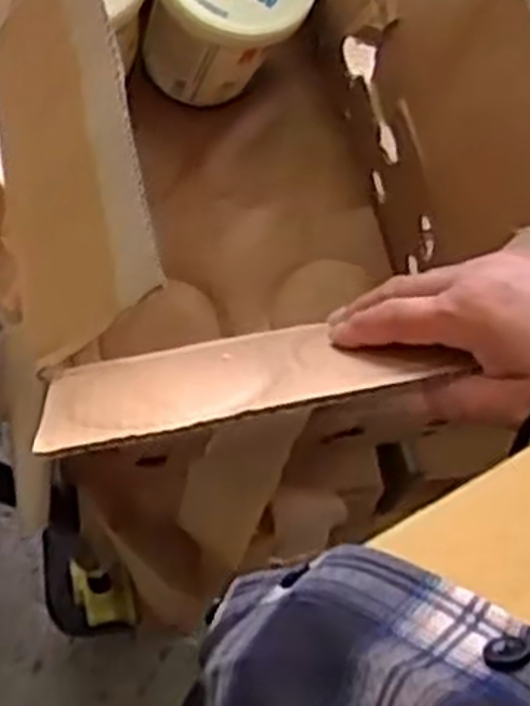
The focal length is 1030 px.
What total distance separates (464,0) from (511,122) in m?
0.087

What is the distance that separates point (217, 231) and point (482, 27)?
0.882ft

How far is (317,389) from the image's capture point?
480mm

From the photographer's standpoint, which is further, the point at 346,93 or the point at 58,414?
the point at 346,93

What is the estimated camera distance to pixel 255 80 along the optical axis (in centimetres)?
77.2

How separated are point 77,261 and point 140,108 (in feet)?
0.911

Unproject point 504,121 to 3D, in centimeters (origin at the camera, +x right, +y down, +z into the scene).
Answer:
(12.8, -12.5, 55.0)

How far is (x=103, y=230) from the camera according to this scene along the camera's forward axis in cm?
53.2

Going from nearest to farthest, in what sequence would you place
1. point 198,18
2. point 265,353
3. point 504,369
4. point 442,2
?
point 504,369 < point 265,353 < point 442,2 < point 198,18

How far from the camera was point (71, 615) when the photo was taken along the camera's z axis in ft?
3.890

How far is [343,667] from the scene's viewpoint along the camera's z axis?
0.967ft

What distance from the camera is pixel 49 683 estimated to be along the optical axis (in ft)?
4.432

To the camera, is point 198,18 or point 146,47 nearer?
point 198,18

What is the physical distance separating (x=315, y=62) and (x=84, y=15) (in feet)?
0.820

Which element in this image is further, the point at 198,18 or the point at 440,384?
the point at 198,18

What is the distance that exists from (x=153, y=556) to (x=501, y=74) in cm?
46.1

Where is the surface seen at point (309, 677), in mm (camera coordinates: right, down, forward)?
(12, 89, 301)

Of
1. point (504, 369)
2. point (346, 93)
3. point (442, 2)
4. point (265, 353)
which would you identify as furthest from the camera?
point (346, 93)

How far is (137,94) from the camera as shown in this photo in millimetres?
795

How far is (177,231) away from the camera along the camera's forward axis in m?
0.761

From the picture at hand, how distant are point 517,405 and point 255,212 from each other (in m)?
0.346

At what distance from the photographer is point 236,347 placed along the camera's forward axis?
564 millimetres

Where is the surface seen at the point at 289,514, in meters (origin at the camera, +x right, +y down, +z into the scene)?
(0.018, 0.128, 0.850)
